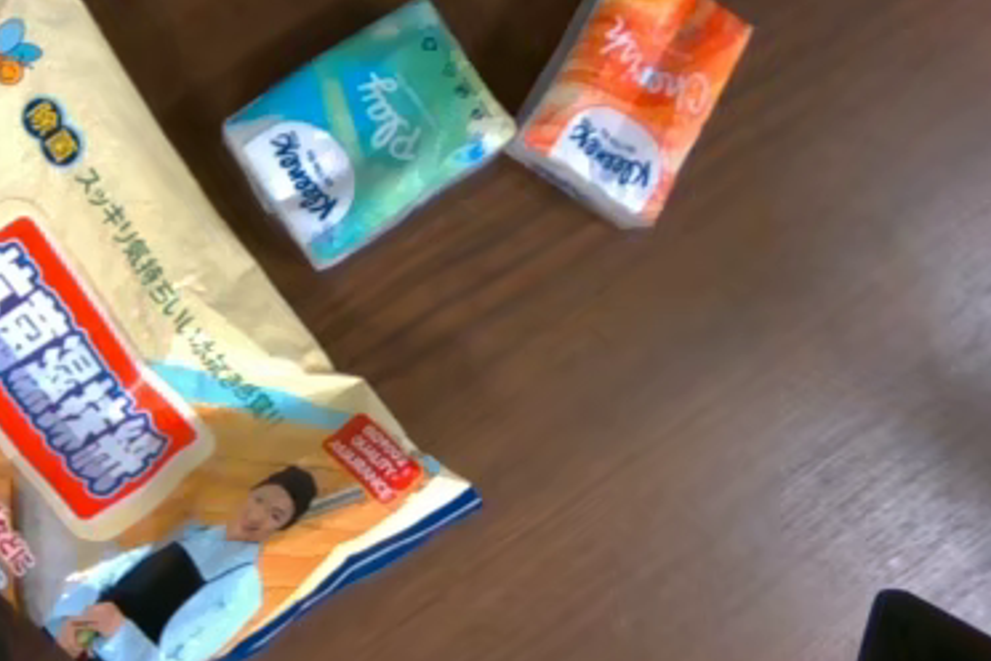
Determine whether the green packet at (x=382, y=121) is wider than 100 mm.
No.
How far into the scene is the green packet at (x=382, y=121), counting from the camera?
Roughly 262 mm from the viewpoint.
The length of the green packet at (x=382, y=121) is what?
75 mm or so.
